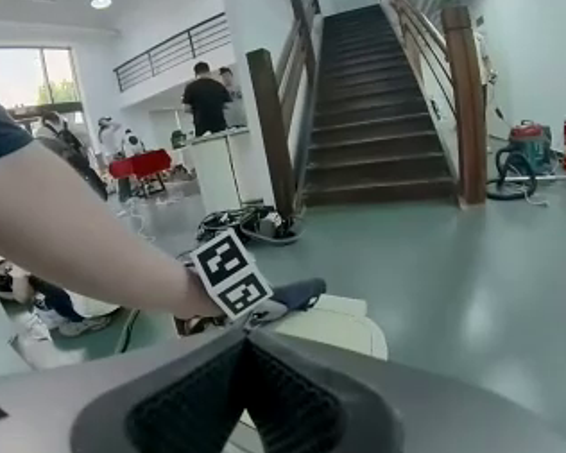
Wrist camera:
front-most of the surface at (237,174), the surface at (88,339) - the surface at (88,339)
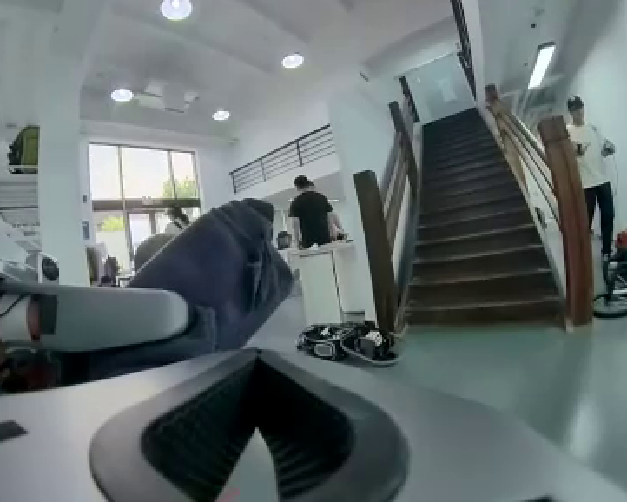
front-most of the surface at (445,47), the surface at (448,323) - the surface at (448,323)
